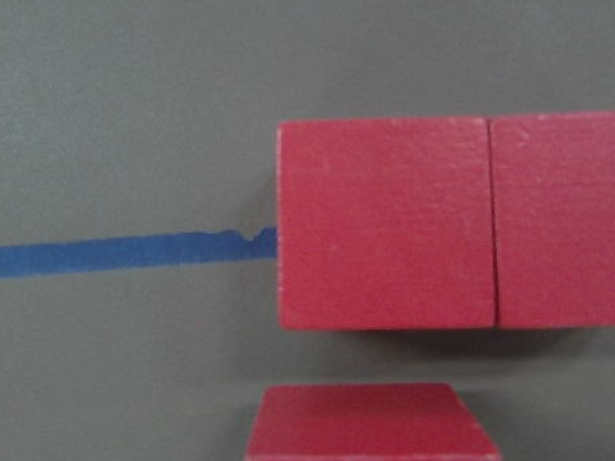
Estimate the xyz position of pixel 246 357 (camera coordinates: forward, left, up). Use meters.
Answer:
(0.194, 0.019, -0.040)

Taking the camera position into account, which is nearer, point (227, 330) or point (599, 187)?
point (599, 187)

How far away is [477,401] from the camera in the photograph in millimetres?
192

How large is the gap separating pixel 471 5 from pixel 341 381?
128 mm

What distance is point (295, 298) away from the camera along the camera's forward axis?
143mm

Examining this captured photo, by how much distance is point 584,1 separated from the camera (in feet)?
0.635

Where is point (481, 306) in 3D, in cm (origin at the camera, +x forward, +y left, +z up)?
(14.2, -4.1, -1.8)

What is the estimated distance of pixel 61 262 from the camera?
0.196 m

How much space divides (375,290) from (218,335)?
0.231 feet

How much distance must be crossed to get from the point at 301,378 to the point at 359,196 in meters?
0.075

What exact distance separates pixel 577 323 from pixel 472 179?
4.1cm

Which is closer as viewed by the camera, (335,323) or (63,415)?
(335,323)

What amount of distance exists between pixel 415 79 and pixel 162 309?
0.359 ft

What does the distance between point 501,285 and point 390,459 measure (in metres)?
0.047

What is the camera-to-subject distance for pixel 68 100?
19.7 cm

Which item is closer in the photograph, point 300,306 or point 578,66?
point 300,306

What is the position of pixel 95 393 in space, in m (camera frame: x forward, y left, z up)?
(0.195, 0.067, -0.051)

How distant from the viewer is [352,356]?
0.634 feet

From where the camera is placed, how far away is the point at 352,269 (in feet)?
0.470

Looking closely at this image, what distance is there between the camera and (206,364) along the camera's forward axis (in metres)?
0.194

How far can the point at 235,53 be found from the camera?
0.644 feet
